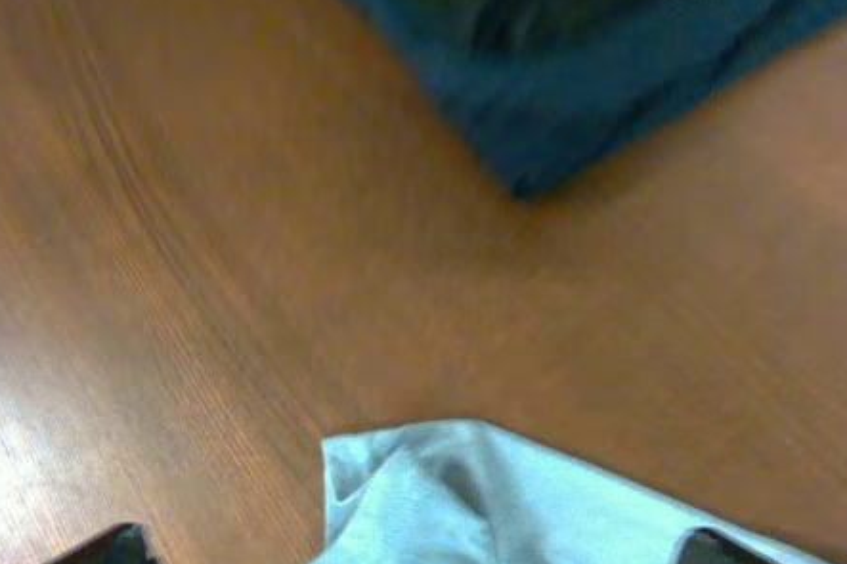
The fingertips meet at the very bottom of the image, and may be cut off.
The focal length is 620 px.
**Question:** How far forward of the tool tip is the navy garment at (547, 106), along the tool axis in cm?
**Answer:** 25.9 cm.

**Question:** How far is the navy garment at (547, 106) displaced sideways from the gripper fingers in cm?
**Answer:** 6.6 cm right.

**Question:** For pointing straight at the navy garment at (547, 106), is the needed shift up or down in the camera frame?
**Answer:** Up.

